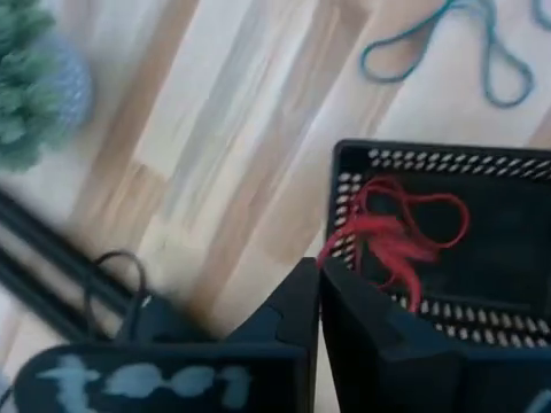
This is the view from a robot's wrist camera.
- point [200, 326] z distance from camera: 31 cm
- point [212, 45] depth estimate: 30 cm
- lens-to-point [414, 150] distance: 20 cm
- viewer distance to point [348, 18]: 26 cm
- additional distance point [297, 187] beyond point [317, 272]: 19 cm
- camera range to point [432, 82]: 25 cm
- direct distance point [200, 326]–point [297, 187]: 14 cm
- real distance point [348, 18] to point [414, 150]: 12 cm
